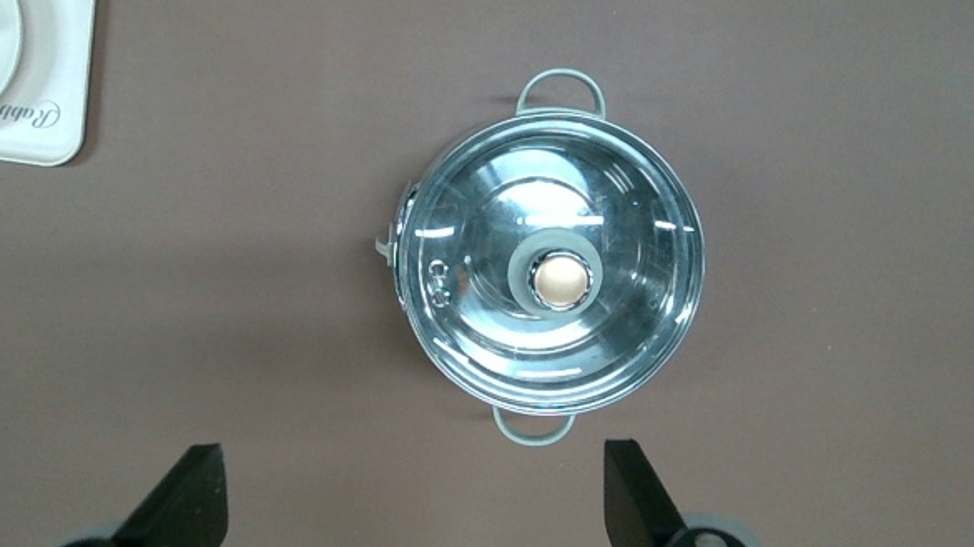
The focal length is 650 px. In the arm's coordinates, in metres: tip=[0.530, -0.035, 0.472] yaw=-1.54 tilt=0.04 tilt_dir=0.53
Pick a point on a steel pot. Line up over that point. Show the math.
Steel pot: pixel (544, 250)
Going straight down, the gripper lands at: (451, 251)
Error right in the picture ≈ 0.069 m
Error up in the picture ≈ 0.013 m
Picture right, in the arm's axes = (cos(yaw), sin(yaw)) = (cos(-1.54), sin(-1.54)) = (0.031, -1.000)
Picture up, in the arm's axes = (-sin(yaw), cos(yaw)) = (1.000, 0.031)
Move = error right × picture right + error up × picture up = 0.069 × (0.031, -1.000) + 0.013 × (1.000, 0.031) = (0.015, -0.069) m
Goal = tip + move = (0.530, -0.035) + (0.015, -0.069) = (0.545, -0.104) m
Length of the move = √(0.015² + (-0.069)²) = 0.071 m
Lined up to begin with (within 0.02 m)? 0.071 ≥ 0.02, so no
